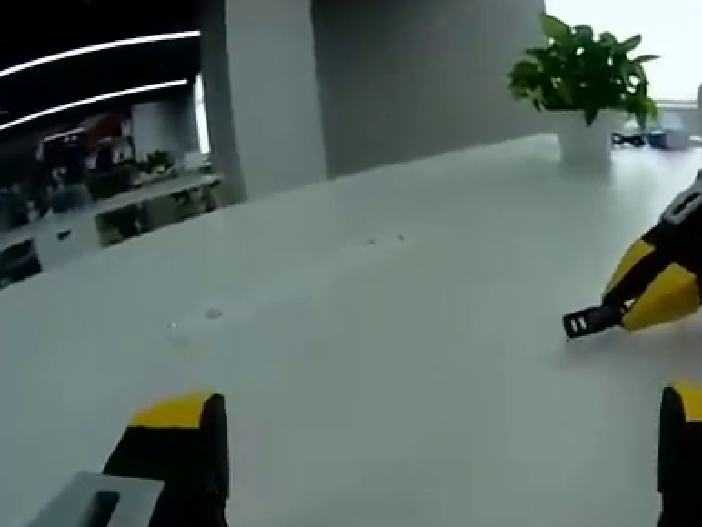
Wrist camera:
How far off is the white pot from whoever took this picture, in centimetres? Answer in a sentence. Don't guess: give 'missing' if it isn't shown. The camera is 71.4 centimeters from the white pot.
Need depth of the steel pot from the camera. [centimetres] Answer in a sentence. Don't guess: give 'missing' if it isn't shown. missing
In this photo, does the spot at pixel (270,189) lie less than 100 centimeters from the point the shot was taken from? No
